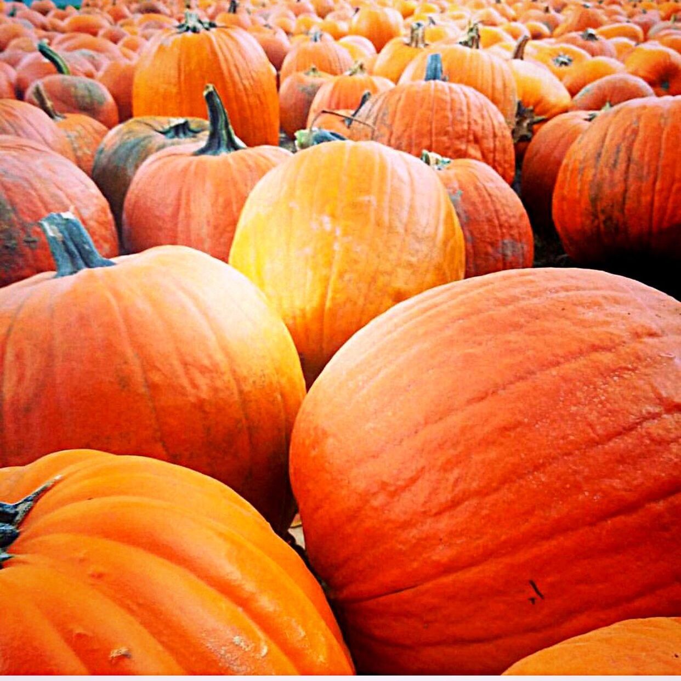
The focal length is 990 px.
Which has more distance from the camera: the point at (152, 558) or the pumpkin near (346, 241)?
the pumpkin near (346, 241)
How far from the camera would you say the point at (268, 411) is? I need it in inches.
39.4 inches
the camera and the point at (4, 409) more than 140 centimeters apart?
no
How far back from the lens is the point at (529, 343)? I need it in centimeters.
83.1 centimeters
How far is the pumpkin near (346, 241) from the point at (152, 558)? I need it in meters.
0.537 meters
